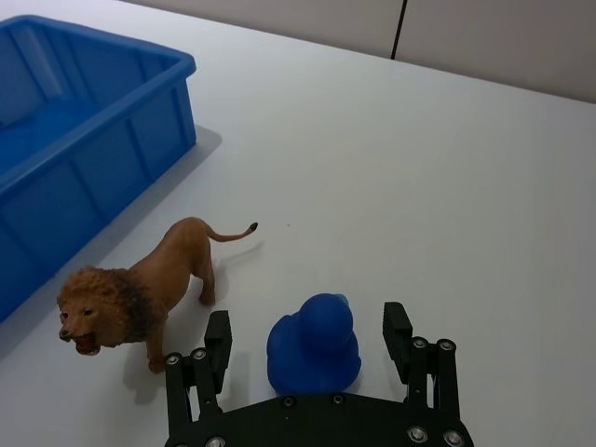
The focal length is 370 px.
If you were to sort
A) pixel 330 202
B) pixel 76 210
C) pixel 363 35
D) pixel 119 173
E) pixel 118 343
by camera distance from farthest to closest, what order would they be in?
pixel 363 35 → pixel 330 202 → pixel 119 173 → pixel 76 210 → pixel 118 343

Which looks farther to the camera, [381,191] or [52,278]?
[381,191]

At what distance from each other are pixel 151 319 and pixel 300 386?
7.2cm

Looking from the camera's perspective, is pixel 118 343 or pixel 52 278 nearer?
pixel 118 343

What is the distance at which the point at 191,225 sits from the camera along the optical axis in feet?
0.61

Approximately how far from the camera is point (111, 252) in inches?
9.32

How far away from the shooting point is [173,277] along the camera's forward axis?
0.17m

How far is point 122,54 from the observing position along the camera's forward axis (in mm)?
285

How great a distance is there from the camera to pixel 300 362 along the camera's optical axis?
16.3cm

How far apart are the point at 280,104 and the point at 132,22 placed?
0.920 ft

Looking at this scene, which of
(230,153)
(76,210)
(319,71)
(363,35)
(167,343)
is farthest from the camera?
(363,35)

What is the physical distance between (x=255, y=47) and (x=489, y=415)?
16.88 inches

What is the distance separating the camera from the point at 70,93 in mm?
344

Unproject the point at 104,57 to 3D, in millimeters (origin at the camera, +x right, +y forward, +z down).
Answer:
(-155, 295, -135)

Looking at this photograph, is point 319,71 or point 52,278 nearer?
point 52,278

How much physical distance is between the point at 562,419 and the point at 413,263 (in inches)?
4.23

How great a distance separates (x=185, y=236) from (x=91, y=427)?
0.10 meters

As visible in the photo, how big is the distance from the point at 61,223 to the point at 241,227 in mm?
108

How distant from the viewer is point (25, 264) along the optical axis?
202mm

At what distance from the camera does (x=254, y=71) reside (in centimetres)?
40.5

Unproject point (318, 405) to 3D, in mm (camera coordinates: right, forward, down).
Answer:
(7, 109, 55)

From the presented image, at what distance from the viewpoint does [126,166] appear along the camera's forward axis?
24.6 cm

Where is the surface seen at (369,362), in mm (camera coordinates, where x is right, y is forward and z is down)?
(39, 195, 74)
